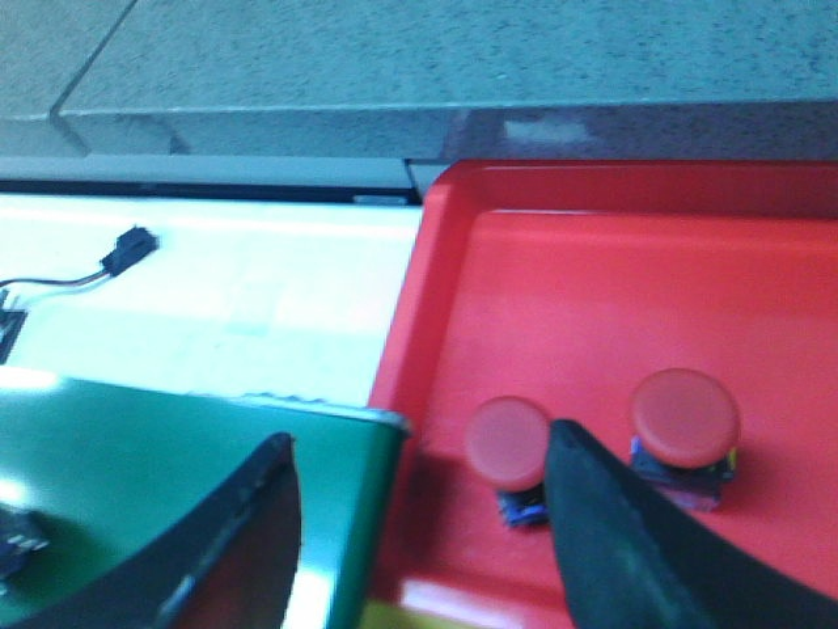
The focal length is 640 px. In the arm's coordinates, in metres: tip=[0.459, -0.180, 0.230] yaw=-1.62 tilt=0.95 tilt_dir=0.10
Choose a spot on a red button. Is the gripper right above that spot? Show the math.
Red button: pixel (685, 416)
Spot straight below the gripper: (523, 615)
Error right in the image: about 0.069 m
Error up in the image: about 0.057 m
Image right, in the arm's axes = (cos(yaw), sin(yaw)) = (cos(-1.62), sin(-1.62)) = (-0.049, -0.999)
Image up, in the arm's axes = (-sin(yaw), cos(yaw)) = (0.999, -0.049)
Move = error right * image right + error up * image up = 0.069 * (-0.049, -0.999) + 0.057 * (0.999, -0.049) = (0.054, -0.072) m
Target = tip + move = (0.459, -0.180) + (0.054, -0.072) = (0.513, -0.252) m
Distance to move = sqrt(0.054^2 + (-0.072)^2) = 0.090 m
Lined up (within 0.02 m)? 0.090 >= 0.02, so no
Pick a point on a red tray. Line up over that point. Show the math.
Red tray: pixel (566, 281)
Spot straight below the gripper: (523, 615)
Error right in the image: about 0.040 m
Error up in the image: about 0.173 m
Image right, in the arm's axes = (cos(yaw), sin(yaw)) = (cos(-1.62), sin(-1.62)) = (-0.049, -0.999)
Image up, in the arm's axes = (-sin(yaw), cos(yaw)) = (0.999, -0.049)
Move = error right * image right + error up * image up = 0.040 * (-0.049, -0.999) + 0.173 * (0.999, -0.049) = (0.171, -0.048) m
Target = tip + move = (0.459, -0.180) + (0.171, -0.048) = (0.630, -0.228) m
Distance to move = sqrt(0.171^2 + (-0.048)^2) = 0.178 m
Already lined up (within 0.02 m)? 0.178 >= 0.02, so no
